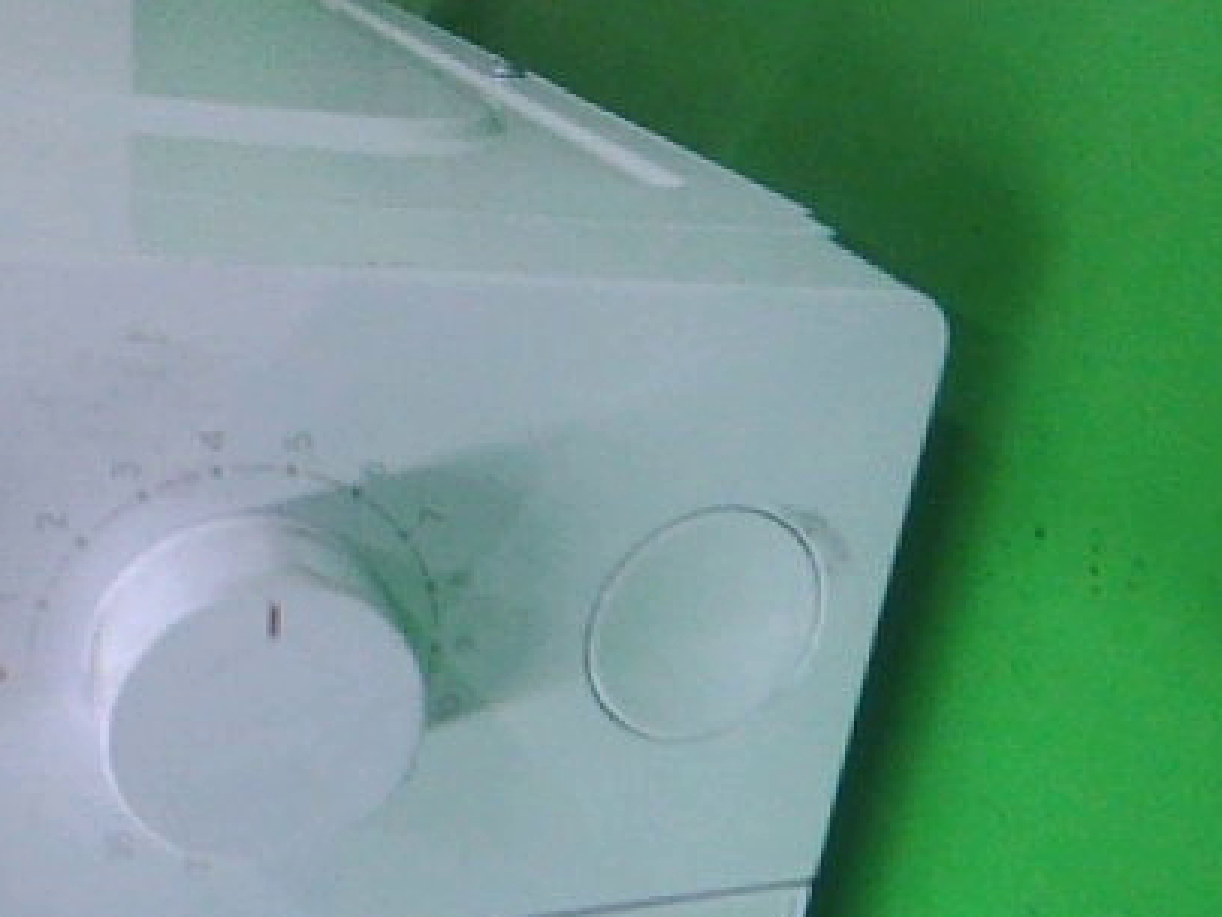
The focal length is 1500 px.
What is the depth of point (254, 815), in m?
0.170
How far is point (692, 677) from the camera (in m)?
0.196
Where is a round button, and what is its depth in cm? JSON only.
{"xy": [704, 622], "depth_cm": 19.3}
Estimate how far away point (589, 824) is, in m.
0.204
